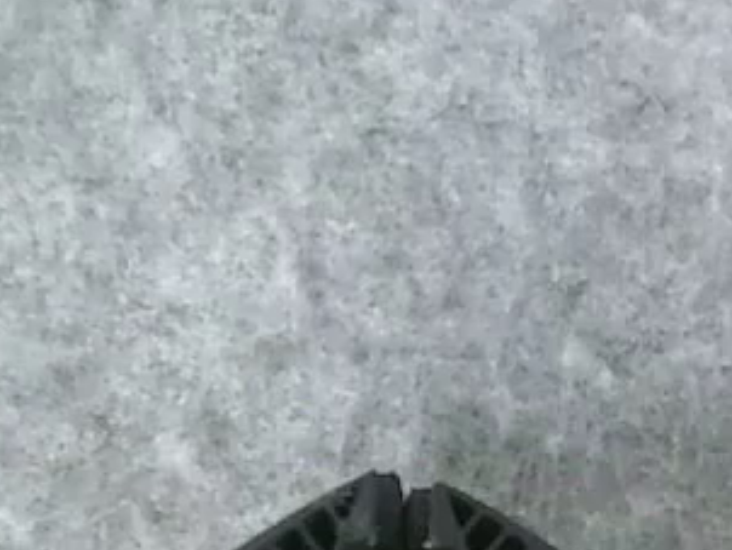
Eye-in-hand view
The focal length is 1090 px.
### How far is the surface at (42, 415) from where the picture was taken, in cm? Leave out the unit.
14.1

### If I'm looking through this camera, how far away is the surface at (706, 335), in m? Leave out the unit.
0.132

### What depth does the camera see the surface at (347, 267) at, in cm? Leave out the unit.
13.9

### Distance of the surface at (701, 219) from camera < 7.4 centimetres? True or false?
False.

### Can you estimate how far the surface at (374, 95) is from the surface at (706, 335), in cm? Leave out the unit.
5.2

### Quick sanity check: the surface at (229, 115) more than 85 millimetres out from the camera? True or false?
True.

